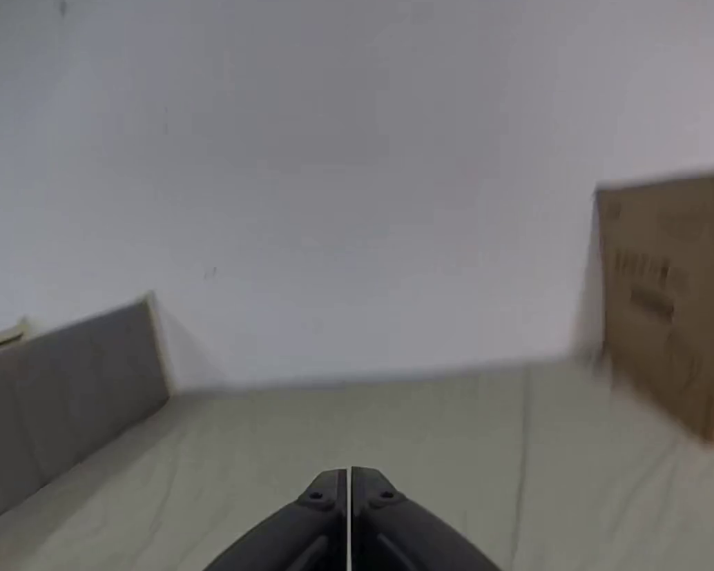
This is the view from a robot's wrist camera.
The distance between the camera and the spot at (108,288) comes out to 136.7 centimeters.
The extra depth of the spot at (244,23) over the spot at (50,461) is 37.9 centimeters.
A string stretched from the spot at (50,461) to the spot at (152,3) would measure 162.1 centimeters.
